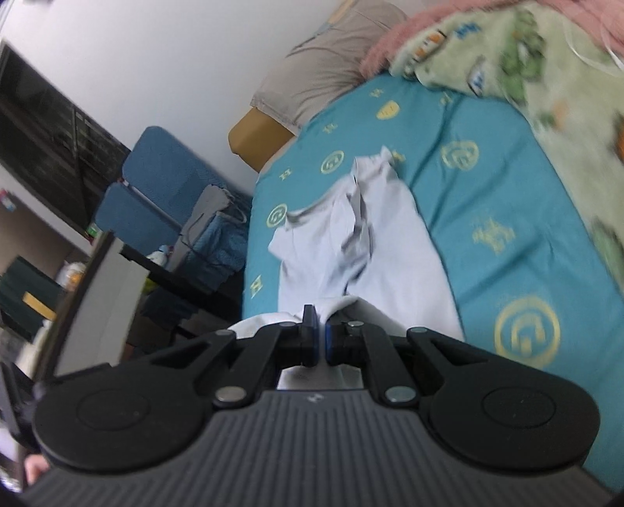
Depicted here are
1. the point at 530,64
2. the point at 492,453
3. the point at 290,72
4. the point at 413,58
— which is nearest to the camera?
the point at 492,453

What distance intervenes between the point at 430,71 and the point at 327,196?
383mm

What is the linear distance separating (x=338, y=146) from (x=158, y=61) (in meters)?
0.990

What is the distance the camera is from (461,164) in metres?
0.437

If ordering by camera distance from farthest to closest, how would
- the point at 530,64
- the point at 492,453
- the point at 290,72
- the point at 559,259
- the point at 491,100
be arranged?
the point at 290,72 → the point at 491,100 → the point at 530,64 → the point at 559,259 → the point at 492,453

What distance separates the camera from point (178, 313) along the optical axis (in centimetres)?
132.6

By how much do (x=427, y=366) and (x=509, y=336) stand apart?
0.245 meters

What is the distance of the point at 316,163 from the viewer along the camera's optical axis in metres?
0.786

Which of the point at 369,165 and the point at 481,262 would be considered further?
the point at 369,165

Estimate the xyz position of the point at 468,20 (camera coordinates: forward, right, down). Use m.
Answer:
(0.436, 0.339, -0.487)

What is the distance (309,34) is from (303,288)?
1.092 metres

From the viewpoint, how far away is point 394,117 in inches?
25.71

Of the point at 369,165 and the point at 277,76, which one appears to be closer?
the point at 369,165

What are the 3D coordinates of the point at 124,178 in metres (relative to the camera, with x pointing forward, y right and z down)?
(1.272, -1.017, -0.326)

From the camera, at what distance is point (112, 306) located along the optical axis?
65.3cm

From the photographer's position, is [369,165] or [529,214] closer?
[529,214]

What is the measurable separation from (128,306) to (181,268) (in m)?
0.455

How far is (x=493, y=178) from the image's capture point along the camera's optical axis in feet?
1.212

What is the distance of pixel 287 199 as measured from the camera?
30.90 inches

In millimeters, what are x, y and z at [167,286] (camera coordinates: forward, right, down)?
(896, -511, 160)

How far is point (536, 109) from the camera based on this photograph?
30.1 centimetres

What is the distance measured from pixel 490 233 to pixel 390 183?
19.1cm

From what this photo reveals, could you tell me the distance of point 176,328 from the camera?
141.3cm
